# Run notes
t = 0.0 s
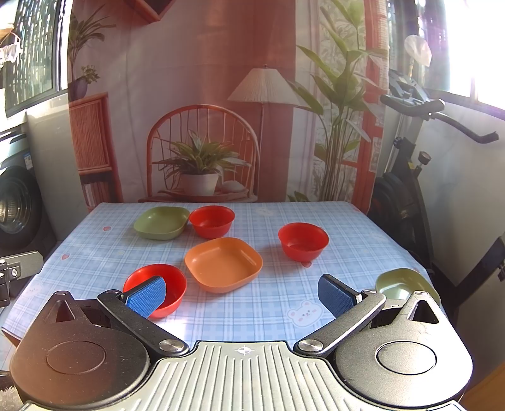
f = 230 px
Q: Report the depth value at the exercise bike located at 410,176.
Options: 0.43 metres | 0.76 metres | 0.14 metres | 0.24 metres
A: 0.76 metres
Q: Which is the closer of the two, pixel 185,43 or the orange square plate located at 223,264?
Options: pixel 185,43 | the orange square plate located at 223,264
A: the orange square plate located at 223,264
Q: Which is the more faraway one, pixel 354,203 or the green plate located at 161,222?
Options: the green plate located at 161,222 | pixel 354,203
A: pixel 354,203
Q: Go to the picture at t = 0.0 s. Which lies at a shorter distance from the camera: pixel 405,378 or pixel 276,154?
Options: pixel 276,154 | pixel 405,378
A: pixel 405,378
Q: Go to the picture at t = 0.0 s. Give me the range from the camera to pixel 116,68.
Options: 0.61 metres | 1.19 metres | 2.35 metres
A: 0.61 metres
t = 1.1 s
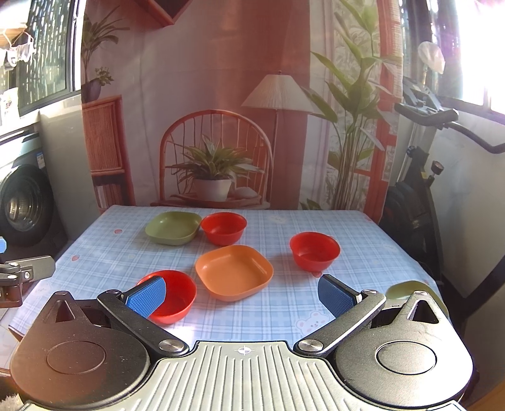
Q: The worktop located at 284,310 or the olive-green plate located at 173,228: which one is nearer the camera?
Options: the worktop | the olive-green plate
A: the worktop
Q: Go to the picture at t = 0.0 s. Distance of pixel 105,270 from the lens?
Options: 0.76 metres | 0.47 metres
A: 0.47 metres
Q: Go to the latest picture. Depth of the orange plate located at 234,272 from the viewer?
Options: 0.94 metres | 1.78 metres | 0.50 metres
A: 0.50 metres
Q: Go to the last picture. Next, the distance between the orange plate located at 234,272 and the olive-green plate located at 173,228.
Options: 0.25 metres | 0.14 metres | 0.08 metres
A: 0.25 metres
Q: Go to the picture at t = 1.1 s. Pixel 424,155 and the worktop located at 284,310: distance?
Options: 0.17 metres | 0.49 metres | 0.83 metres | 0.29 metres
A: 0.83 metres
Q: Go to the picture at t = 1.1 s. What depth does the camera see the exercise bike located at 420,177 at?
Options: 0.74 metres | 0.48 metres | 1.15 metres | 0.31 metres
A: 0.74 metres
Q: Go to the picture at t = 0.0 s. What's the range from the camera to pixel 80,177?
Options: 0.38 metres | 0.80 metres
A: 0.80 metres
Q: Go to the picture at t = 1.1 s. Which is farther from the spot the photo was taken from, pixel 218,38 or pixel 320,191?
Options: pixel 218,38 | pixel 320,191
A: pixel 320,191
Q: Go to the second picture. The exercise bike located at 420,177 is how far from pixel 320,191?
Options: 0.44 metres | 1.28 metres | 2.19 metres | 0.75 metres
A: 0.44 metres
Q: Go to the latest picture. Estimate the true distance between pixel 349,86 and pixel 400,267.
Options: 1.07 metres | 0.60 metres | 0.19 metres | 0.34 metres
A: 0.60 metres
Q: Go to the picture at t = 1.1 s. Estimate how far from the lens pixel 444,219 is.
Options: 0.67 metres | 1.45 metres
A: 0.67 metres
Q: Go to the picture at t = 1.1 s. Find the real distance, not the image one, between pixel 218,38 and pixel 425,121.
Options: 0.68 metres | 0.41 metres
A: 0.68 metres
